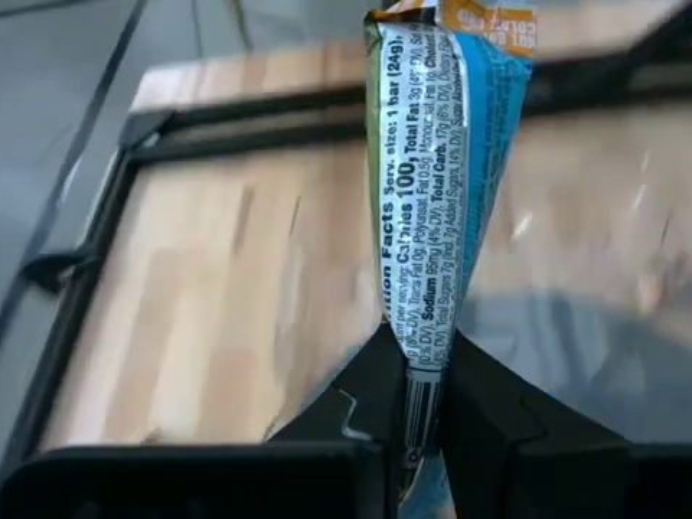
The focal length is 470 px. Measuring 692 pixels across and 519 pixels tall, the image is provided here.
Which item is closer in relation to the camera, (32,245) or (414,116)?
(414,116)

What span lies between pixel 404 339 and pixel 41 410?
44.7 centimetres

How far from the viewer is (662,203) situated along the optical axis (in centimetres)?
38.3

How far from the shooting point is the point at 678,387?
1.023 ft

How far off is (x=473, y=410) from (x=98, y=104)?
2432mm

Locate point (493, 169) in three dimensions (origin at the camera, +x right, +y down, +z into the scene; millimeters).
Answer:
(27, -16, 84)

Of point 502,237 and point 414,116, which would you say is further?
point 502,237

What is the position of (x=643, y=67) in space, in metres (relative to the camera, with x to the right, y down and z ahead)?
(0.297, -0.192, 0.445)

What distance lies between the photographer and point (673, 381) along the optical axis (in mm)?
314

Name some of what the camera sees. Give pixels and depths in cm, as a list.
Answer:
- blue granola bar [423,188]: 8.1 cm

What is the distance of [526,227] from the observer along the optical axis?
40.4 centimetres

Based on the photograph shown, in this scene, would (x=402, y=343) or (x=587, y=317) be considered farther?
(x=587, y=317)

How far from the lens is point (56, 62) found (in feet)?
7.772

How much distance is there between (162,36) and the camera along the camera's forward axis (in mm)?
2271

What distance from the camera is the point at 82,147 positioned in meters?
1.991

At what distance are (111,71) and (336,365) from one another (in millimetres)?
2335

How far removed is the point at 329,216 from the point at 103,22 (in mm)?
2622

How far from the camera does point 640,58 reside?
0.400 meters
